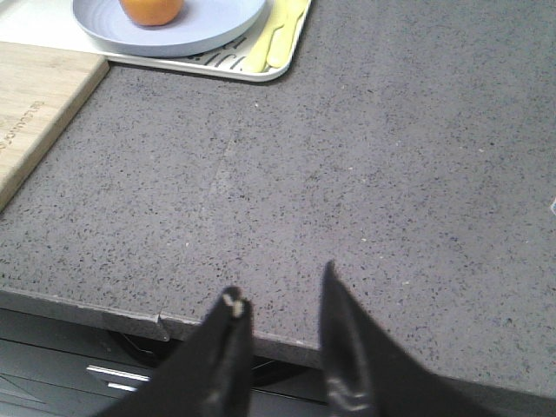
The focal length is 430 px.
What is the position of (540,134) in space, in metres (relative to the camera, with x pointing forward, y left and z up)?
(0.398, -0.245, 0.059)

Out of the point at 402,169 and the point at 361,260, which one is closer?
the point at 361,260

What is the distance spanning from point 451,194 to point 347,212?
0.089m

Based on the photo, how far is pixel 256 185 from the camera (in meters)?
0.363

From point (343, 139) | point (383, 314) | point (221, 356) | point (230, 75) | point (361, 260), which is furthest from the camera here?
point (230, 75)

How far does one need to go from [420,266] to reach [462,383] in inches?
3.17

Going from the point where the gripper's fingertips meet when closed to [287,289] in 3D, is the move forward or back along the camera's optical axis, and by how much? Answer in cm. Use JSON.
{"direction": "forward", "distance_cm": 18.6}

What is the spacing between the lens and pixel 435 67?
1.527 ft

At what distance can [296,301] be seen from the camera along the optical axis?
0.973 ft

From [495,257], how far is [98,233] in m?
0.302

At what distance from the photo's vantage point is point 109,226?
1.123 ft

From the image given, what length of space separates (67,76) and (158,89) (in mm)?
90

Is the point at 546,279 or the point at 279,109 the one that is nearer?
the point at 546,279

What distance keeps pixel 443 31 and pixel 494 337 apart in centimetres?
37.1

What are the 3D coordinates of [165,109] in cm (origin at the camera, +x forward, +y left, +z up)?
(42.7, 10.9, 8.9)

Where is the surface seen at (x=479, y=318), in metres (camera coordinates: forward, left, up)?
(0.289, -0.136, -0.080)

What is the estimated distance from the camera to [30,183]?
1.215ft

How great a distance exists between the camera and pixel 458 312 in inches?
11.47

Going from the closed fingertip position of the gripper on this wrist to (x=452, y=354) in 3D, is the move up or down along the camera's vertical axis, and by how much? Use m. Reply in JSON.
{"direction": "down", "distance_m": 0.067}

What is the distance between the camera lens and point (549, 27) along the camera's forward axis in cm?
51.2

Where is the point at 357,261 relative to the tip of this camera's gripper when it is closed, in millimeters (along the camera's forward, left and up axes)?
(199, -58, -14)

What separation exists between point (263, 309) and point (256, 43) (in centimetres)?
31.5

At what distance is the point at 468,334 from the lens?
281mm

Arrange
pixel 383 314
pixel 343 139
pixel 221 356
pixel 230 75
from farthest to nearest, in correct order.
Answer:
pixel 230 75, pixel 343 139, pixel 383 314, pixel 221 356

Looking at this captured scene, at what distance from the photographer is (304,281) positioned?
30.6 cm

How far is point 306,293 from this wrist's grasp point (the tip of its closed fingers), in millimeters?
188

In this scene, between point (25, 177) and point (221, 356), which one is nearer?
point (221, 356)
